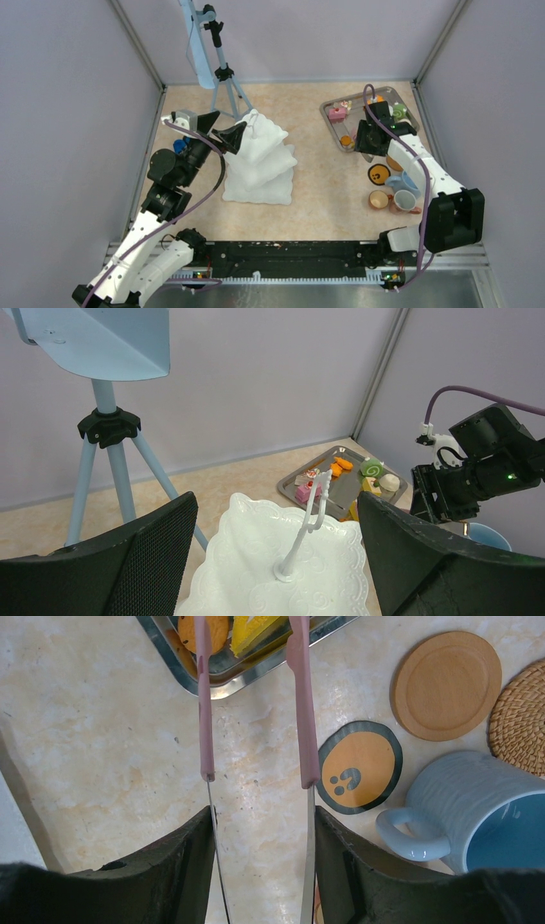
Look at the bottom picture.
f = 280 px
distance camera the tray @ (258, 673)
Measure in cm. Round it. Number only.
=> 23
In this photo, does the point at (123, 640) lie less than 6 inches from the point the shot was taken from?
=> No
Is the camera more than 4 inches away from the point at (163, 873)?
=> No
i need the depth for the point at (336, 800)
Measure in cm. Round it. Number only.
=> 27
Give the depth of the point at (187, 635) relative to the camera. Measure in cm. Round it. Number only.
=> 23
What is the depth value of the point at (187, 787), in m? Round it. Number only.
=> 0.27
